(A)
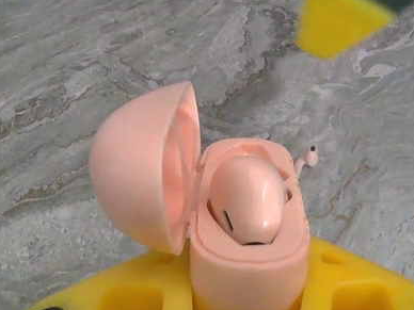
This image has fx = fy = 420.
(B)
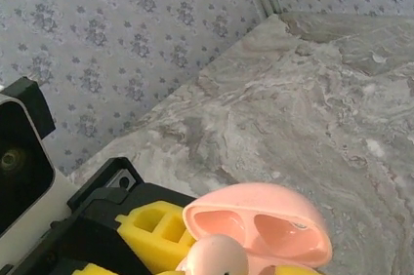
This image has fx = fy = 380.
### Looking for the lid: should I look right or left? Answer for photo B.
Right.

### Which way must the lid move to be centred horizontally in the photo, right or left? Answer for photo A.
Right.

